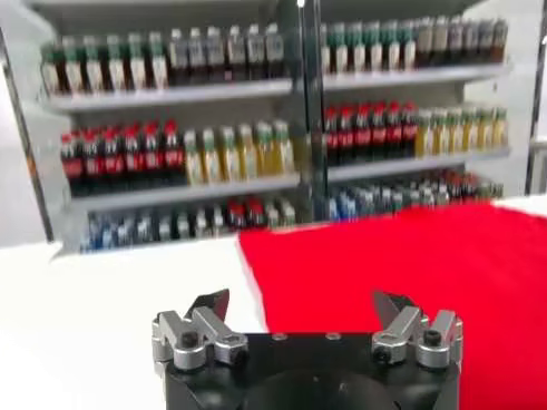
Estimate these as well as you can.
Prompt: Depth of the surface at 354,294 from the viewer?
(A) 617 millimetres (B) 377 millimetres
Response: (B)

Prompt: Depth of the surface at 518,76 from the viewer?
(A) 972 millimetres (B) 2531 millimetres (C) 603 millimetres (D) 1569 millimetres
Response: (D)

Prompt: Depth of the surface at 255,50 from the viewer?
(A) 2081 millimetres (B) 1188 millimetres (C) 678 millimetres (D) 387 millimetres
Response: (B)

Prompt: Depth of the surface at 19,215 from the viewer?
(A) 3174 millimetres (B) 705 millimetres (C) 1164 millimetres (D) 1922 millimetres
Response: (D)

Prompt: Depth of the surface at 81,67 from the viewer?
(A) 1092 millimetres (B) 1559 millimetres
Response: (A)

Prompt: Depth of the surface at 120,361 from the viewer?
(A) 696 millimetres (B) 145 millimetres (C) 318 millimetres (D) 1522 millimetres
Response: (C)

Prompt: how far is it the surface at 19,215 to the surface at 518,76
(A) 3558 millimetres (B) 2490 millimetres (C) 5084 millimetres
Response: (B)

